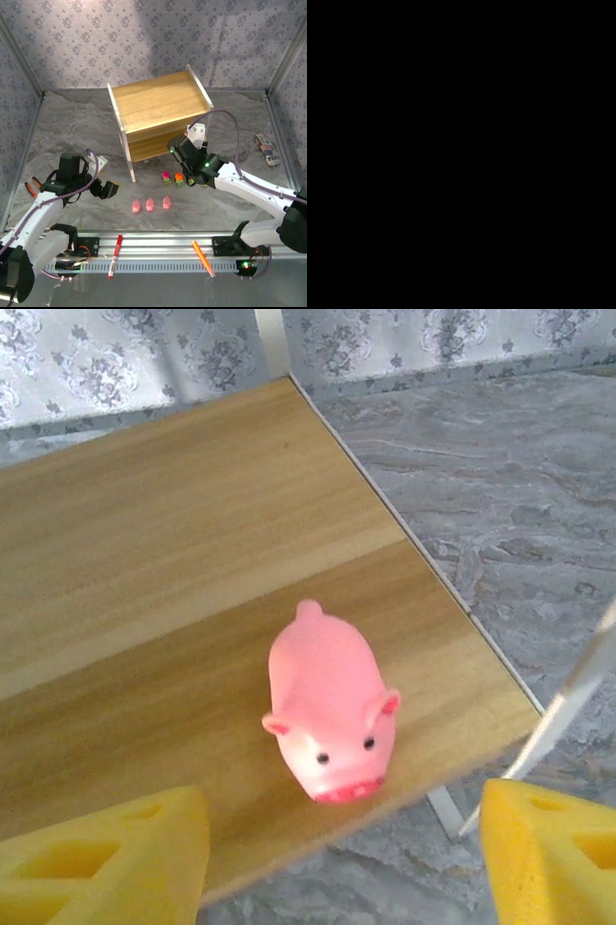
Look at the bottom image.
**Can I get the width of the pink pig toy @ (325, 709)?**
~3.0 centimetres

**what length is the pink pig toy @ (325, 709)**
~4.6 centimetres

**The shelf @ (119, 565) — depth?**
~18.1 centimetres

**how far the shelf @ (119, 565) from the pink pig toy @ (325, 709)**
~10.6 centimetres

